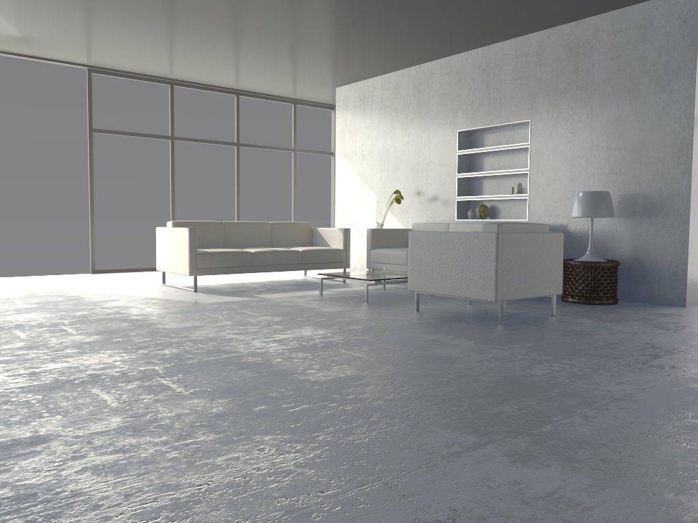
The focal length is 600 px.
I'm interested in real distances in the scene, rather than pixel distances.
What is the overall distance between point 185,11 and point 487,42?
2967 mm

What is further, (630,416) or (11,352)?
(11,352)

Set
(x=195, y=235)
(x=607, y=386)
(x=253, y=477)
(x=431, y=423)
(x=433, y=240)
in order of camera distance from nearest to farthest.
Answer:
(x=253, y=477) → (x=431, y=423) → (x=607, y=386) → (x=433, y=240) → (x=195, y=235)

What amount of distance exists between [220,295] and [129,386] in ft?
9.87

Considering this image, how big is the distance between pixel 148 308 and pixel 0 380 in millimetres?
2043

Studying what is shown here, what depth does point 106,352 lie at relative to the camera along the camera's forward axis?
297cm

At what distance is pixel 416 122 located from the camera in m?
7.11

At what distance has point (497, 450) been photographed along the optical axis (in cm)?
173

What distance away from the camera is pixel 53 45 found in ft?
21.0

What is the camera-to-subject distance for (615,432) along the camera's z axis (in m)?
1.89

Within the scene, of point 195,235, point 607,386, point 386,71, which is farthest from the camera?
point 386,71

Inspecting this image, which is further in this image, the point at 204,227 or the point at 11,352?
the point at 204,227

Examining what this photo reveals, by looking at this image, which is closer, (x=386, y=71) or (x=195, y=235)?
(x=195, y=235)

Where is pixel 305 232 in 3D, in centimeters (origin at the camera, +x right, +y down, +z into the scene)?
(-50, -33, 698)

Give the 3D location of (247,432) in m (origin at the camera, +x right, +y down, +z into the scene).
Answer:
(-0.31, 0.53, 1.85)

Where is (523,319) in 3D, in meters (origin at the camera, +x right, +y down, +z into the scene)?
(1.20, 0.39, 4.14)

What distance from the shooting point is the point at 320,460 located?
1640mm

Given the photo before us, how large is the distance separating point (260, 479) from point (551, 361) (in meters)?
1.78

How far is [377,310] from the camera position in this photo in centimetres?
451

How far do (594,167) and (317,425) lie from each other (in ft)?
14.4

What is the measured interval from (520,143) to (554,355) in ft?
12.3

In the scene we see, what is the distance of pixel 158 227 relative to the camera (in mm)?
6038

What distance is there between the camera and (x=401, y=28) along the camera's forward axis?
18.8 feet
